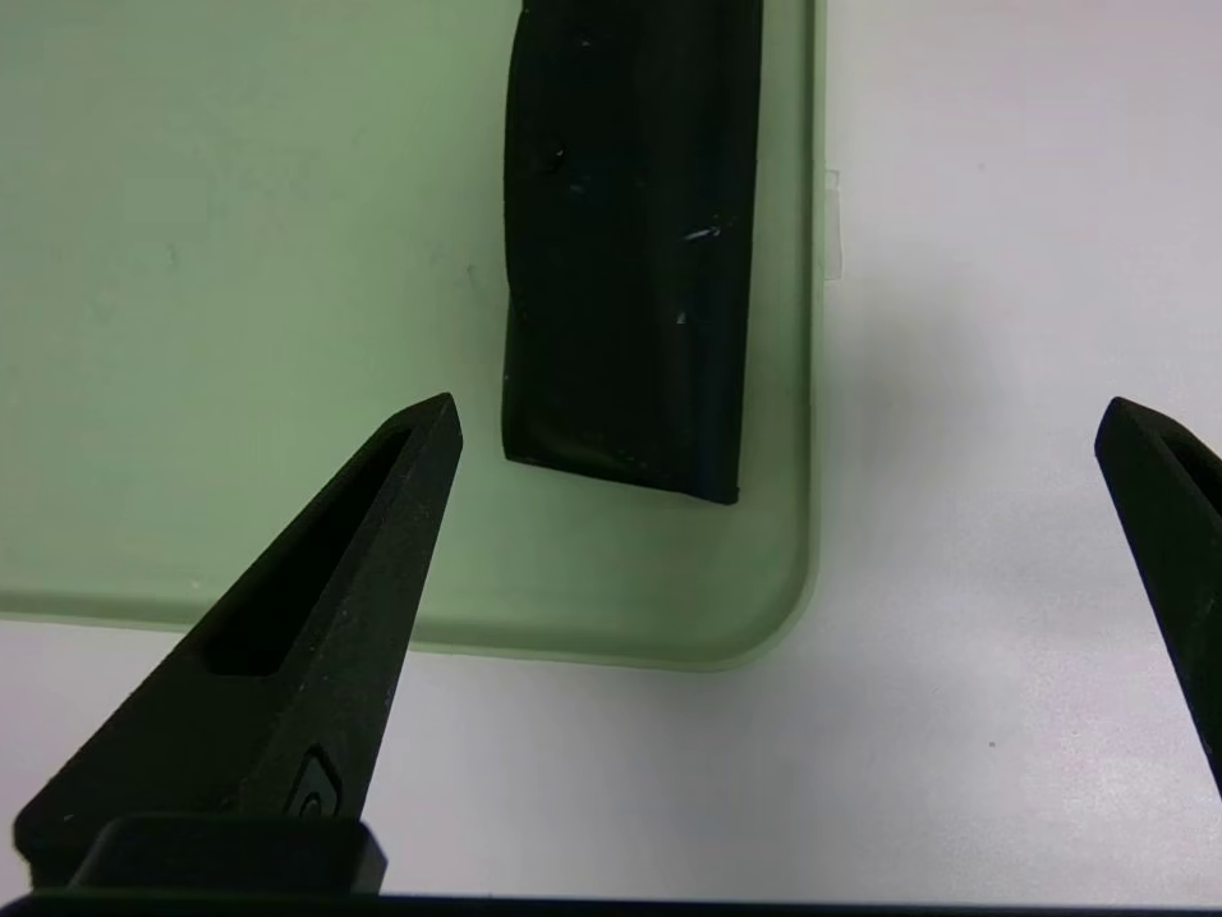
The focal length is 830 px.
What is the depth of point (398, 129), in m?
0.260
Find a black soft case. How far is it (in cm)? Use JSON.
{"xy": [628, 241], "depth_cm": 20.4}
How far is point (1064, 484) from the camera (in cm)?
22.1
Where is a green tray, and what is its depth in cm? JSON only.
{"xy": [137, 316], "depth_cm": 28.4}
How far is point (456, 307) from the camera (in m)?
0.257
